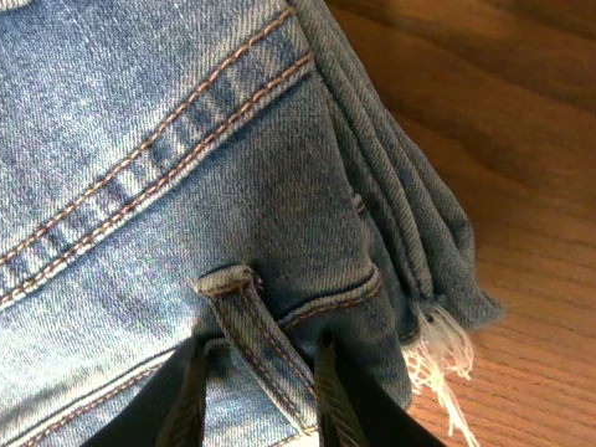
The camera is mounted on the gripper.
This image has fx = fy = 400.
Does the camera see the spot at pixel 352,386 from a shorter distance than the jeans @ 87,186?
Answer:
Yes
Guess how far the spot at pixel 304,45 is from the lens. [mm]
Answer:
90 millimetres
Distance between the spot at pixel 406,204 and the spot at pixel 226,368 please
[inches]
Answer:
2.4 inches
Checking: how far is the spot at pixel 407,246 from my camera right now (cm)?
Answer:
10.4 centimetres
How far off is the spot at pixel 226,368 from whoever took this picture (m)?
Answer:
0.101 metres
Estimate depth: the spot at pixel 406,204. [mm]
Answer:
102 millimetres
